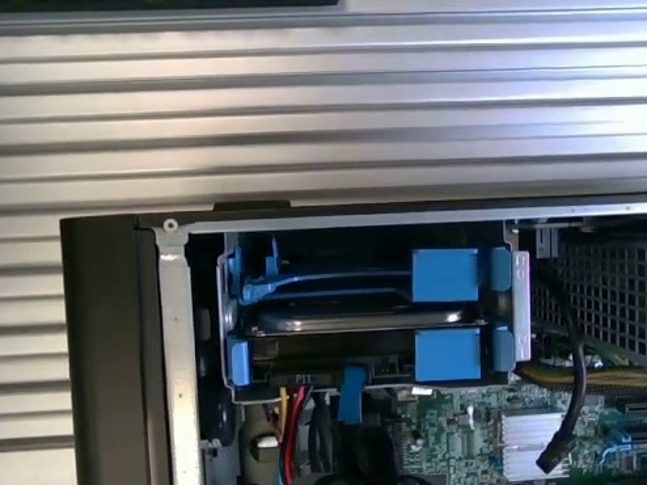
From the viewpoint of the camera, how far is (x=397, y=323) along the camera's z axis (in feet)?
0.687

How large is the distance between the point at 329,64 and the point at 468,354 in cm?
23.6

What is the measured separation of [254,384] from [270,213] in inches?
2.74

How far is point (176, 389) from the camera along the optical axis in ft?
0.614

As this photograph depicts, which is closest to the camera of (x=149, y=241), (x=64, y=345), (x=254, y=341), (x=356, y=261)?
(x=149, y=241)

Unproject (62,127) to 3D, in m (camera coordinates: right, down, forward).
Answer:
(-0.180, -0.079, 0.352)

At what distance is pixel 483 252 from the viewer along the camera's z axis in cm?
20.5

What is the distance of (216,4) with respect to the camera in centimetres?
34.3

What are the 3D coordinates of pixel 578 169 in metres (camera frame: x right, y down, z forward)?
(0.184, -0.053, 0.373)

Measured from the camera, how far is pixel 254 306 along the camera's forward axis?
233mm

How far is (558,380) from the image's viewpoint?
0.271 m

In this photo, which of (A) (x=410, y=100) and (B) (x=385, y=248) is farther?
(A) (x=410, y=100)

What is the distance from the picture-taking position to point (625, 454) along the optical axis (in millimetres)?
354

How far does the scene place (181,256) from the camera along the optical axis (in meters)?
0.186

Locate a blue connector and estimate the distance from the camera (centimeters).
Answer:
[352,392], 18.8 centimeters

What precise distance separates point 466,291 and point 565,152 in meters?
0.220

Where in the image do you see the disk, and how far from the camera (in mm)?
(359, 320), 210 mm

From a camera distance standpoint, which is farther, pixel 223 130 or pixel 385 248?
pixel 223 130

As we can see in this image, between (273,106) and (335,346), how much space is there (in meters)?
0.207
